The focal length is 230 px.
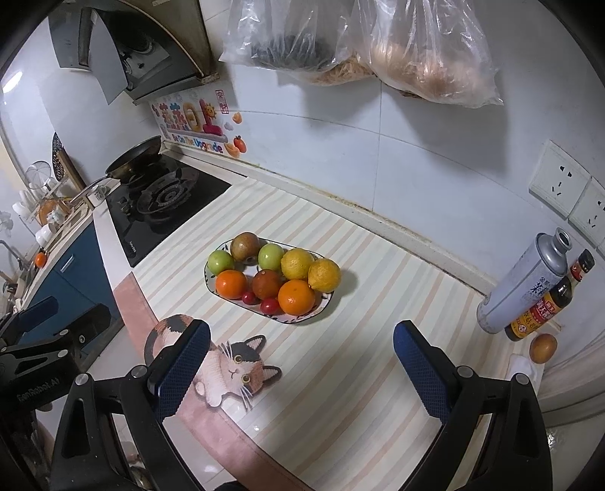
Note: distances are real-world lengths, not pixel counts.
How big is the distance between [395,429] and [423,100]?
50.3 centimetres

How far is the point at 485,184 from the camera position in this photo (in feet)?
0.877

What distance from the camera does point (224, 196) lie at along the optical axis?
0.672 metres

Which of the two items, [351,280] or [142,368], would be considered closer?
[142,368]

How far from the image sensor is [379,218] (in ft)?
1.595

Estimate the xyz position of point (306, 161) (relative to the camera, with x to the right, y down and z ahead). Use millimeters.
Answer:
(12, -226, 520)

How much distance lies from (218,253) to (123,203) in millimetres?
613

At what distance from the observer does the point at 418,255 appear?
1.530 ft

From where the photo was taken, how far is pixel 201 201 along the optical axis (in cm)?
67.2

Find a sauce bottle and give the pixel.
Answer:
(548, 302)

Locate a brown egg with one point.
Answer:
[543,348]

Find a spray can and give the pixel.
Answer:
[524,281]

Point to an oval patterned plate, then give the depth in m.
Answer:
[321, 304], 0.405 m

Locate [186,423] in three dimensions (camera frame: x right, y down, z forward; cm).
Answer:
(-20.6, 30.1, 30.3)

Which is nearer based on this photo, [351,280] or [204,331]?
[204,331]

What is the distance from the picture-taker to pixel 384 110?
1.004 ft

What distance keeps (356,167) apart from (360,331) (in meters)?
0.316

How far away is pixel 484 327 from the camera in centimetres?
33.4

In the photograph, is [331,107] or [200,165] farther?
[200,165]

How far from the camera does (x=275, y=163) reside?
606 millimetres

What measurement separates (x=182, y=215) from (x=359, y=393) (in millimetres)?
660
